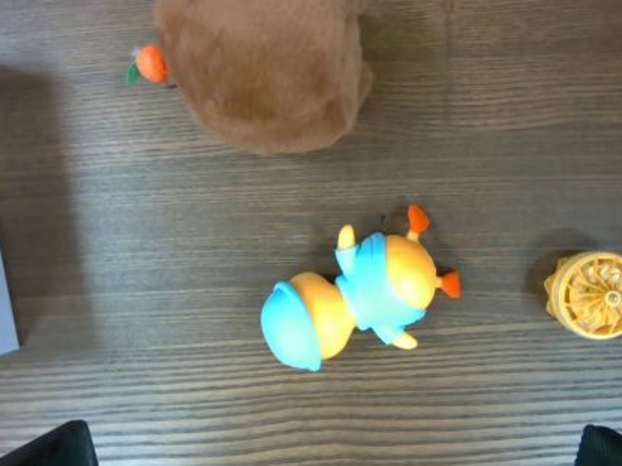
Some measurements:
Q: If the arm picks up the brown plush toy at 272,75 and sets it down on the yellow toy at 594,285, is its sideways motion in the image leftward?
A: no
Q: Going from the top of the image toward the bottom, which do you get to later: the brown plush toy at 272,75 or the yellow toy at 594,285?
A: the yellow toy
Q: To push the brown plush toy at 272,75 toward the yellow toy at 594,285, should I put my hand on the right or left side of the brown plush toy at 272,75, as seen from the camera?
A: left
